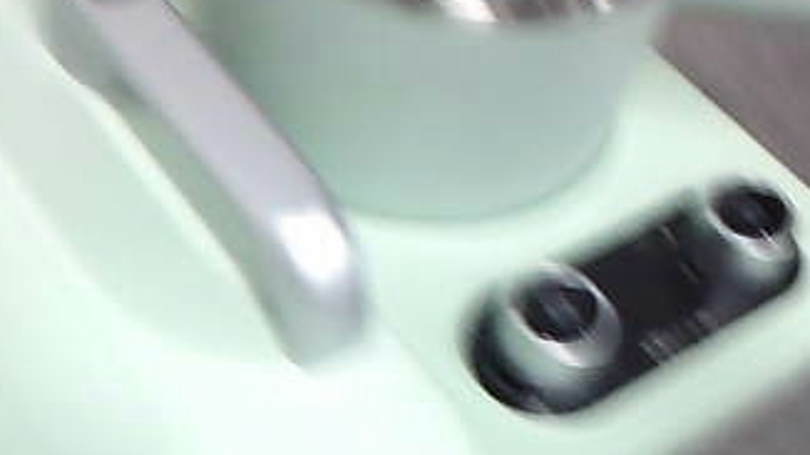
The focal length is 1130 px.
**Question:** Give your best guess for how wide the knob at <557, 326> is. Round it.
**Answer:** Something like 4 centimeters.

